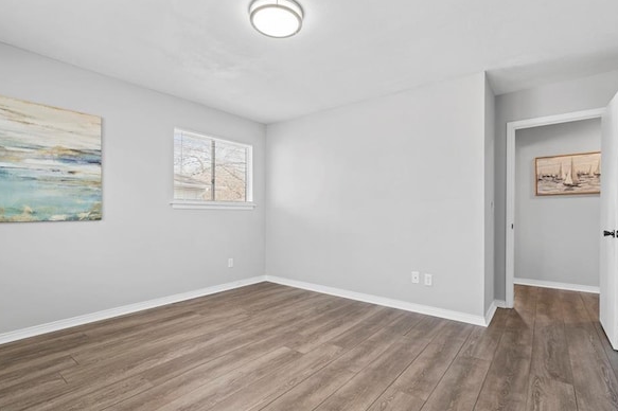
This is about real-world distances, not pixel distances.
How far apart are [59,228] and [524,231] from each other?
591 cm

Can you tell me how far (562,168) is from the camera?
451 centimetres

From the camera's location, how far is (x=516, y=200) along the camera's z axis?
16.1ft

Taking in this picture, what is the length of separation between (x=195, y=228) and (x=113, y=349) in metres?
1.80

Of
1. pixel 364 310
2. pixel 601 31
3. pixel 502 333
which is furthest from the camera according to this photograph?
pixel 364 310

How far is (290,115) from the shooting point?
15.1 ft

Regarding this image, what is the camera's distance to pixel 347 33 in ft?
8.07

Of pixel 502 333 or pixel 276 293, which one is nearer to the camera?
pixel 502 333

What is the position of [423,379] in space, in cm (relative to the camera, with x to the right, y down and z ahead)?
(76, 115, 204)

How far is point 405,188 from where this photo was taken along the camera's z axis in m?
3.60

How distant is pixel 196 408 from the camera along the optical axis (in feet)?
5.69

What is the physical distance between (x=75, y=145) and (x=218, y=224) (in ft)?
6.06

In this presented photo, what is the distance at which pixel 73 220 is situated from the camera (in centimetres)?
298

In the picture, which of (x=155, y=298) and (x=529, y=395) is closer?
(x=529, y=395)

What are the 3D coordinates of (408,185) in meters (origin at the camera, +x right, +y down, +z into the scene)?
(1.14, -0.22, 3.58)

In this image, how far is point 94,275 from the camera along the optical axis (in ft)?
10.2

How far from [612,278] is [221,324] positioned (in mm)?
3436

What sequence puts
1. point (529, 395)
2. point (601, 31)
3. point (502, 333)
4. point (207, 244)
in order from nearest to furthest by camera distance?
point (529, 395)
point (601, 31)
point (502, 333)
point (207, 244)

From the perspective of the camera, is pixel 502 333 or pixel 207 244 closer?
pixel 502 333

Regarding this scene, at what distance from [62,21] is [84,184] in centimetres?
140

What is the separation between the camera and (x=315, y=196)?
14.6 feet

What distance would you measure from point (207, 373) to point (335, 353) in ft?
3.14

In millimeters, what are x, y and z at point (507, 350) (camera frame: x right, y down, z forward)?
(1590, 1161, 2483)
